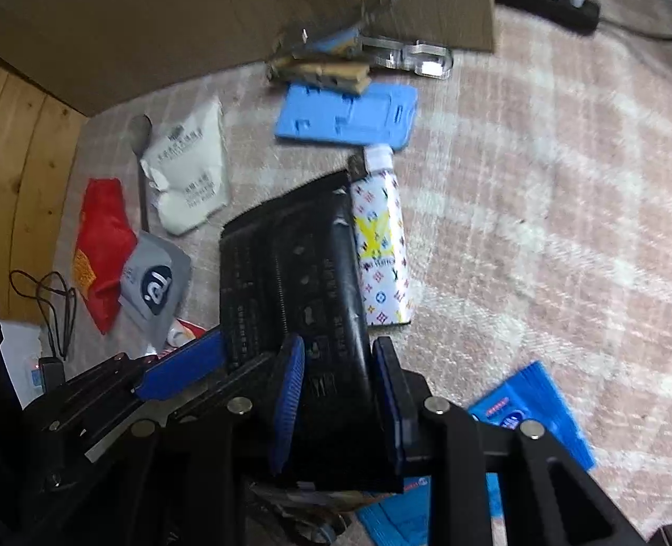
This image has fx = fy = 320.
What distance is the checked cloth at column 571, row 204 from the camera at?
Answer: roughly 10.6 cm
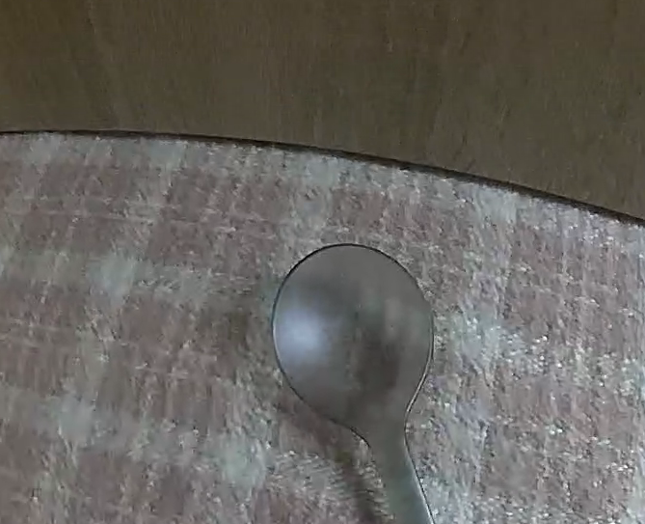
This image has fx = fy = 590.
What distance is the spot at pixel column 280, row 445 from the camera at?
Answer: roughly 13.6 cm
